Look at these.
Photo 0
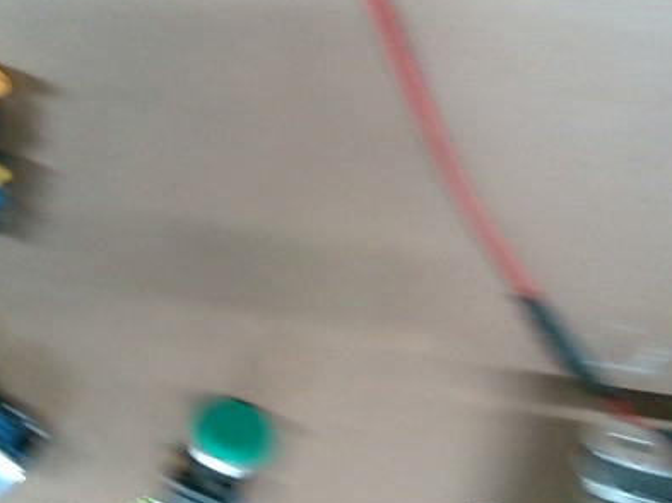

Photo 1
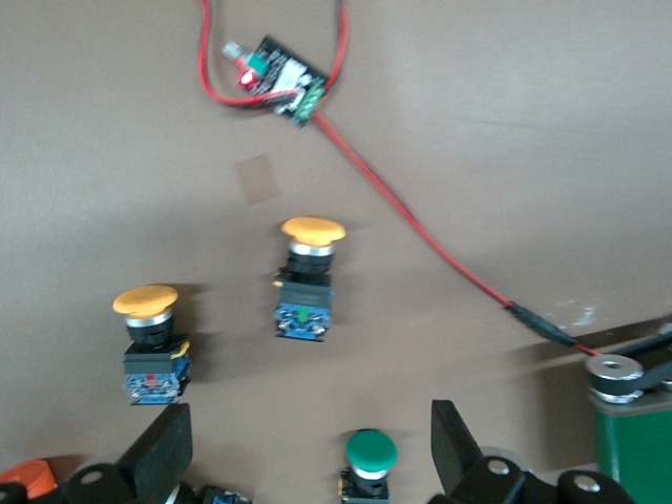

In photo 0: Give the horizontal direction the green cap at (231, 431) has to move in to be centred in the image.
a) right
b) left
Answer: a
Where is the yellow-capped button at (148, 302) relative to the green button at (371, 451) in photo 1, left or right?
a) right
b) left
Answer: b
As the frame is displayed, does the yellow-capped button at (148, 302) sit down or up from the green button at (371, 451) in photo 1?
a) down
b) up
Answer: b
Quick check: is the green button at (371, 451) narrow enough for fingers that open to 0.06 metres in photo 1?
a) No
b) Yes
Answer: b
